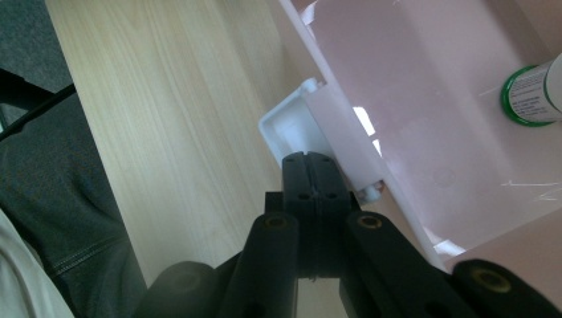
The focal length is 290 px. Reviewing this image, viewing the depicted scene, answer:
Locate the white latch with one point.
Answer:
(292, 130)

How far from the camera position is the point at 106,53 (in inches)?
9.37

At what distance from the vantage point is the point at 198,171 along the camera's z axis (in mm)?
225

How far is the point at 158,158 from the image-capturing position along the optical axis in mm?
230

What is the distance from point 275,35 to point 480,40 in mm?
141

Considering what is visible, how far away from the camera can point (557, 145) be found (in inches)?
7.29

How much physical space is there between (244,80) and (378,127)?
0.345 ft

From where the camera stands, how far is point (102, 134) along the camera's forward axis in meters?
0.238

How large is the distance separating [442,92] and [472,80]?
0.81 inches

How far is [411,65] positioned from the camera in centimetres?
19.9

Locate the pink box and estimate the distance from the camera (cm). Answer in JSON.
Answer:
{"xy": [423, 133], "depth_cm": 19.8}

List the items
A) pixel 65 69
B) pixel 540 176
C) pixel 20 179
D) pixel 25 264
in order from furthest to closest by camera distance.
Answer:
1. pixel 65 69
2. pixel 20 179
3. pixel 25 264
4. pixel 540 176

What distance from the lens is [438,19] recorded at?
7.73 inches

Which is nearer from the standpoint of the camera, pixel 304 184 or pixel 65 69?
pixel 304 184

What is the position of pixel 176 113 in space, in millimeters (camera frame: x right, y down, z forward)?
(-82, -36, 228)

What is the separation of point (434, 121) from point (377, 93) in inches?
1.69

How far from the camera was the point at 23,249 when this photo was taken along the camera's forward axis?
29.5 centimetres

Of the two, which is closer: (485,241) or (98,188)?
(485,241)

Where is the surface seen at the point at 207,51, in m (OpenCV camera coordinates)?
(-0.057, -0.084, 0.224)
